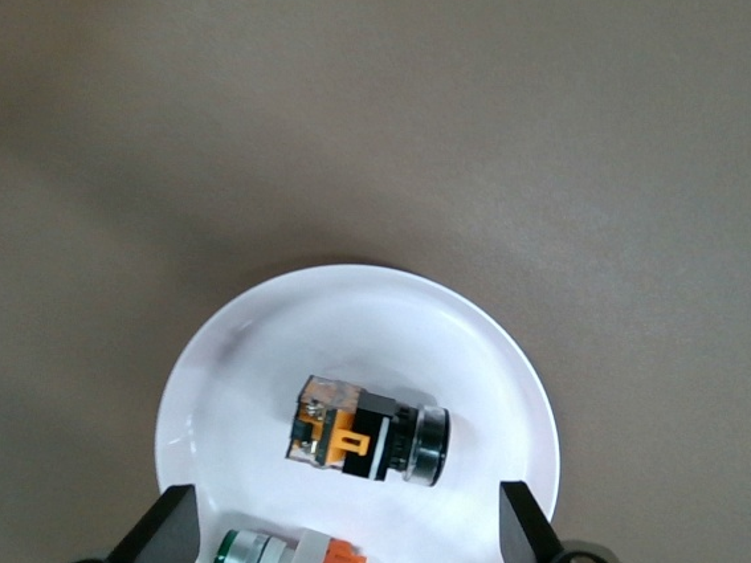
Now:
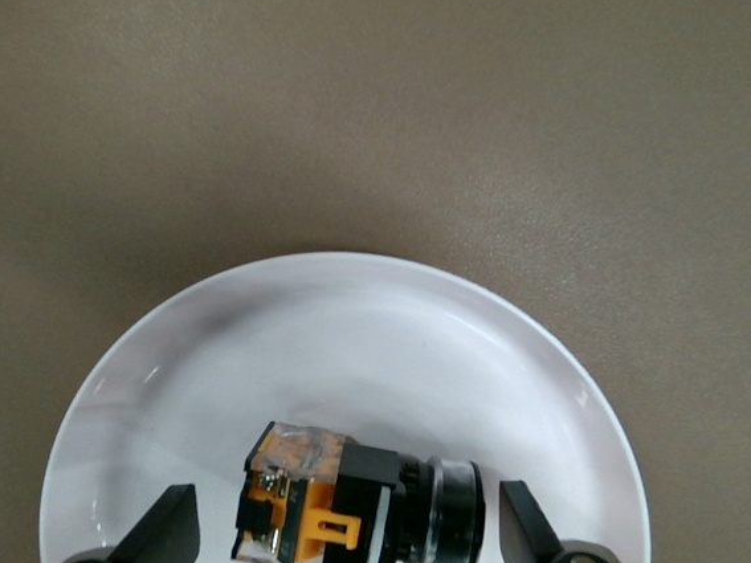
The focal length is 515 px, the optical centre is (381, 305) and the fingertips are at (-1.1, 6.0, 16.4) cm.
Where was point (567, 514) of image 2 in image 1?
[505, 446]
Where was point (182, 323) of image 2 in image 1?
[254, 307]
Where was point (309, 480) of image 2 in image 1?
[337, 410]
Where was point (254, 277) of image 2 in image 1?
[305, 278]
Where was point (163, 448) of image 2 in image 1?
[235, 389]
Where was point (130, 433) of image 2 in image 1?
[214, 380]
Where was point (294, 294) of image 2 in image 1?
[331, 290]
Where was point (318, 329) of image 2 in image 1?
[346, 314]
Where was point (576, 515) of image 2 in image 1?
[512, 449]
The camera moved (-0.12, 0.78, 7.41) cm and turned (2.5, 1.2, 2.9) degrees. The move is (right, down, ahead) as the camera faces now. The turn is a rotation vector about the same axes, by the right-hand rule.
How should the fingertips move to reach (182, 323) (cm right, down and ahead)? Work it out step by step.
Same point in image 1: (254, 307)
Lens distortion: small
With the camera's turn undone = (254, 307) rotated by (-2.5, -1.2, -2.9) degrees = (243, 336)
Parallax in x = 243 - 182 = 61 px
Pixels from centre = 243 - 381 = -138 px
Depth = (focal length · move right - pixels from centre · move ahead) / parallax = (515 · (-0.12) - (-138) · 7.41) / 61 = (-61.8 - (-1022.58)) / 61 = 960.78 / 61 = 15.8 cm
Right of the camera = (x - centre x) · depth / focal length = (182 - 381) · 15.8 / 515 = -6.1 cm
Down from the camera = (y - centre y) · depth / focal length = (323 - 305) · 15.8 / 515 = 0.6 cm
Offset = (right, down, depth) - fingertips = (-6.1, 0.6, 15.8) - (-1.1, 6.0, 16.4) = (-5.0, -5.4, -0.6) cm
Between the fingers? no
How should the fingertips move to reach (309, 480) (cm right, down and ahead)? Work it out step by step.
Same point in image 1: (337, 410)
Lens distortion: small
With the camera's turn undone = (337, 410) rotated by (-2.5, -1.2, -2.9) degrees = (332, 436)
Parallax in y = 436 - 480 = -44 px
Pixels from centre = 436 - 305 = 131 px
Depth = (focal length · move down - pixels from centre · move ahead) / parallax = (515 · 0.78 - 131 · 7.41) / (-44) = (401.7 - 970.71) / (-44) = -569.01 / (-44) = 12.9 cm
Right of the camera = (x - centre x) · depth / focal length = (309 - 381) · 12.9 / 515 = -1.8 cm
Down from the camera = (y - centre y) · depth / focal length = (480 - 305) · 12.9 / 515 = 4.4 cm
Offset = (right, down, depth) - fingertips = (-1.8, 4.4, 12.9) - (-1.1, 6.0, 16.4) = (-0.7, -1.6, -3.5) cm
Between the fingers? no
